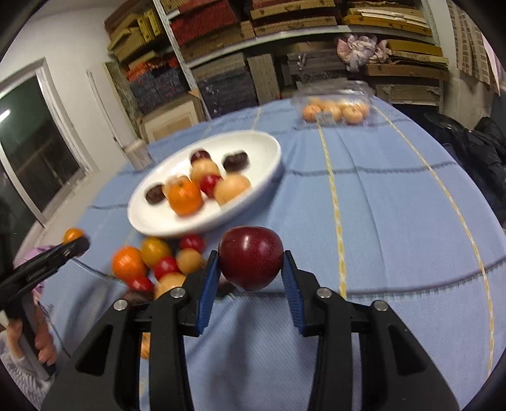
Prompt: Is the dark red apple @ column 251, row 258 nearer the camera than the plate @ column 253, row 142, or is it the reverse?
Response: the dark red apple

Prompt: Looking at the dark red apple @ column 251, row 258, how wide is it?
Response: 3.5 cm

